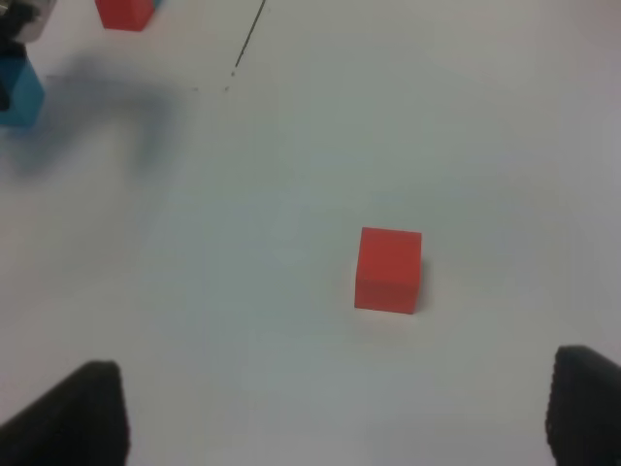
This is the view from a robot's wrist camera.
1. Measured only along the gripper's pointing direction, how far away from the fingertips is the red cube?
234mm.
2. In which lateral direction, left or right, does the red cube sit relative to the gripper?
Right.
